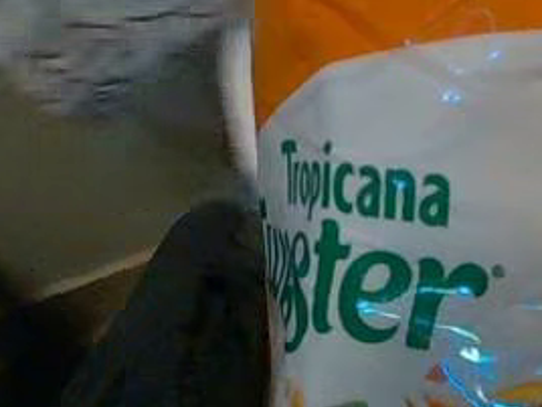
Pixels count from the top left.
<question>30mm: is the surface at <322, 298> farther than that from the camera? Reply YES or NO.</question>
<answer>YES.</answer>
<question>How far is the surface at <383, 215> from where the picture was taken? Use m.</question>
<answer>0.062m.</answer>
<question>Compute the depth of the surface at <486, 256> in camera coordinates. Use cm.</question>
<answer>5.9cm.</answer>
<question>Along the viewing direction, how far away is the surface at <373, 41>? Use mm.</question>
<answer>62mm.</answer>
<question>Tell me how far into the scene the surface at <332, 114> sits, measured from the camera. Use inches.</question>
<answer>2.6in.</answer>
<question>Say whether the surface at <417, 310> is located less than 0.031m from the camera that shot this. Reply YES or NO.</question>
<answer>NO.</answer>
